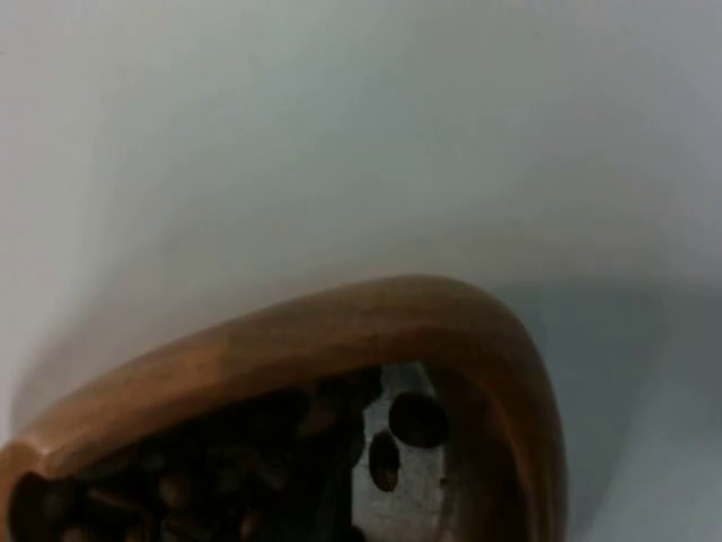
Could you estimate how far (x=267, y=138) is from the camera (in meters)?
0.117

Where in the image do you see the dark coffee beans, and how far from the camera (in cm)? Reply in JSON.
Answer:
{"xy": [226, 475], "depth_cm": 11.8}

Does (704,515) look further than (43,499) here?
Yes

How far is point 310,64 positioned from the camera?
11.5 cm

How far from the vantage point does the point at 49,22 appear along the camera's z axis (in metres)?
0.112

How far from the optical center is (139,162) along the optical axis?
11.8cm

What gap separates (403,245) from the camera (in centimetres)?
12.2

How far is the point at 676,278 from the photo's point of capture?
12.4cm

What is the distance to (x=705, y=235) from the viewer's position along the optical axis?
0.123m

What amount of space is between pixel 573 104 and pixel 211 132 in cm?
6.1

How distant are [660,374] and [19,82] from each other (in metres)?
0.123

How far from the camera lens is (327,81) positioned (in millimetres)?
115

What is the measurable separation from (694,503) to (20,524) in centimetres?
12.4

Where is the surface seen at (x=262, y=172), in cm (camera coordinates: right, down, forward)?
(-1.7, -2.0, 11.9)

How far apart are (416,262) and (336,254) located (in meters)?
0.014

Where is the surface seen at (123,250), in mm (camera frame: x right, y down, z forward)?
(-42, -7, 122)

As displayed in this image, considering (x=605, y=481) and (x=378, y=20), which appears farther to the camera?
(x=605, y=481)
